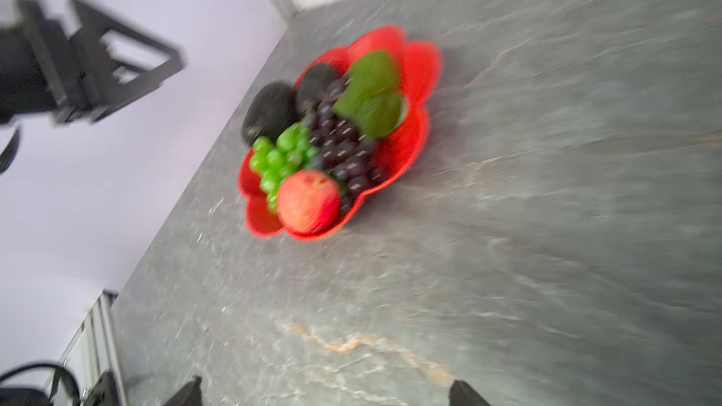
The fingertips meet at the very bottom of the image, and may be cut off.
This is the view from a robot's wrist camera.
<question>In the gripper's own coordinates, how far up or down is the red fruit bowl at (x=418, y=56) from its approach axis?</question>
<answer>10.8 centimeters up</answer>
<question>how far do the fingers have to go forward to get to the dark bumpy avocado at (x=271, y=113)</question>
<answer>30.8 centimeters</answer>
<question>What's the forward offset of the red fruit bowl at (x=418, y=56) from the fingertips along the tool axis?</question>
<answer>25.4 centimeters</answer>
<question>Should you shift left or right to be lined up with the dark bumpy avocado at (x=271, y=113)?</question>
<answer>left</answer>
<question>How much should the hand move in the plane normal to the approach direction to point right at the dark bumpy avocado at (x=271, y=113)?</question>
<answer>5.9 centimeters left / 5.6 centimeters up</answer>
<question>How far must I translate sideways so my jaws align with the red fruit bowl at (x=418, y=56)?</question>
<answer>9.4 centimeters right</answer>
